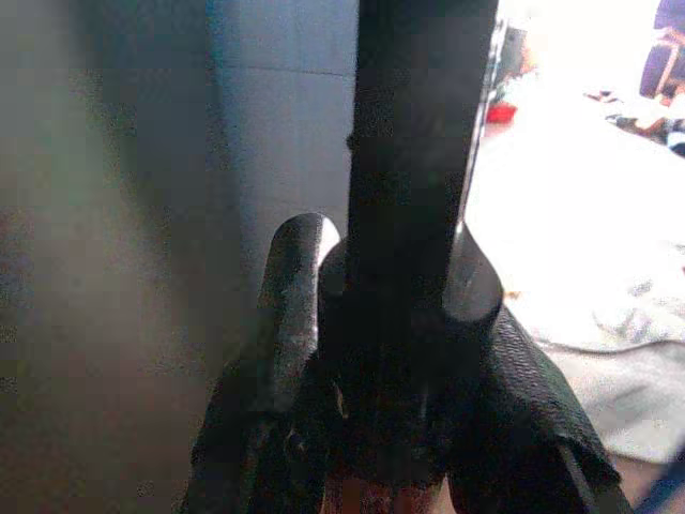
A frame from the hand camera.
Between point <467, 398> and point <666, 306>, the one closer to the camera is point <467, 398>.
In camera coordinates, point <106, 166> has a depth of 43.9 cm.
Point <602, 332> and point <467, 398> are 133.2 cm apart.
